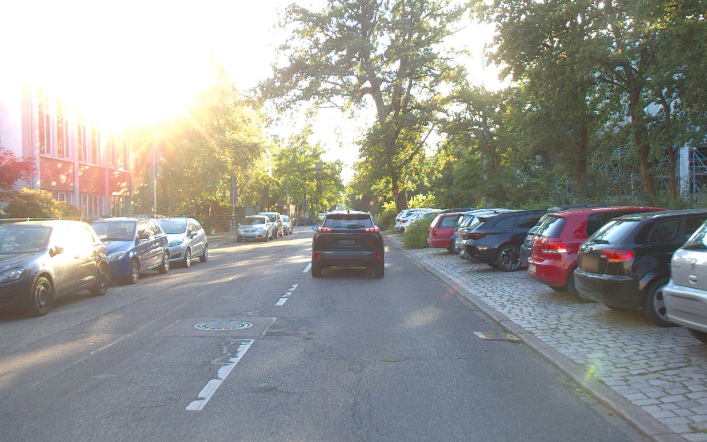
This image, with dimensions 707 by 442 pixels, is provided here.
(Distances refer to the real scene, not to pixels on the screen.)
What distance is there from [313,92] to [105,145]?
13.5 metres

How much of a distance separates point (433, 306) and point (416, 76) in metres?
34.6

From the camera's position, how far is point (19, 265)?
10.3 metres

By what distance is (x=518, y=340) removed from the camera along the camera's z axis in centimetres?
840

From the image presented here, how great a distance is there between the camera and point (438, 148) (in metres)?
44.2

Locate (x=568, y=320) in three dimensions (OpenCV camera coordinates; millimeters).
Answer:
(2988, 1318, 9070)

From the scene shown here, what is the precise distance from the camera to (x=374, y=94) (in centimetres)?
4613

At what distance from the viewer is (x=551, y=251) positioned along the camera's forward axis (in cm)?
1101

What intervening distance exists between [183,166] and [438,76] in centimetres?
1697

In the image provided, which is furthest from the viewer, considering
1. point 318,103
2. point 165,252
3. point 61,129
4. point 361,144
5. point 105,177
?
point 361,144

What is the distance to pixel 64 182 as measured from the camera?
34.7m

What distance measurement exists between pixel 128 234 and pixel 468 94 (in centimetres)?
2286

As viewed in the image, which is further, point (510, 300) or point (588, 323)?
point (510, 300)

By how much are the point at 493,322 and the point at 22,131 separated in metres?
28.7

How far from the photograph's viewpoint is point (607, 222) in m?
9.47

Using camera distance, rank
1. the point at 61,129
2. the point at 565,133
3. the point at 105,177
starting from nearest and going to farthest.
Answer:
1. the point at 565,133
2. the point at 61,129
3. the point at 105,177

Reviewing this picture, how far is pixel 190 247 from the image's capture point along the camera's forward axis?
2031 cm

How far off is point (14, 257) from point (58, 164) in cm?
2574

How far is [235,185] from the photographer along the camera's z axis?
1593 inches

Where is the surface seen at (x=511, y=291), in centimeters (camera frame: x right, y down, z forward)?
(298, 128, 1236)

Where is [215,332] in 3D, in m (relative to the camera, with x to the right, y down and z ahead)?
(-1.70, 1.31, 8.14)

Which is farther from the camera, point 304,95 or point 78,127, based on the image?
point 304,95

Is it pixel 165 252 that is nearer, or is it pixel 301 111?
pixel 165 252
